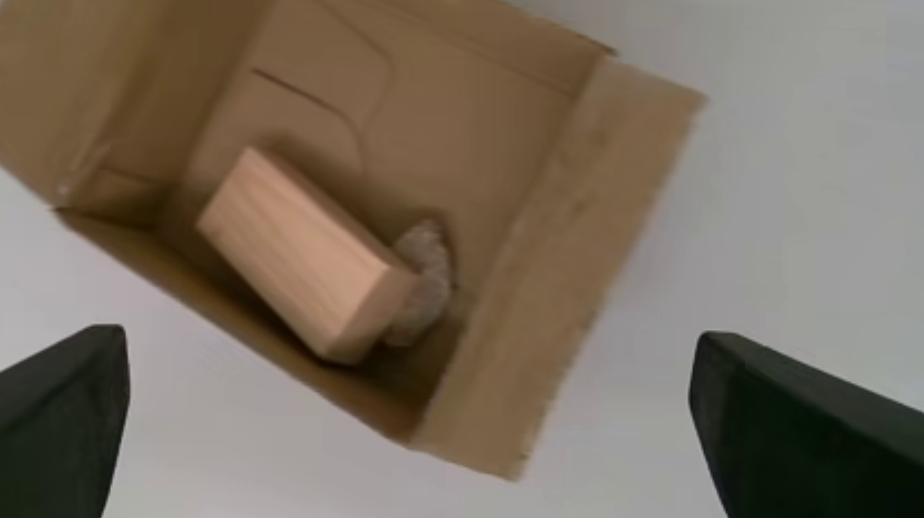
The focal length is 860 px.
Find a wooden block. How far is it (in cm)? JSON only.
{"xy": [325, 272], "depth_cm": 44.7}
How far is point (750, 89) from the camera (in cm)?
45.5
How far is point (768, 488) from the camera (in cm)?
9.0
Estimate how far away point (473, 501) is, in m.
0.468
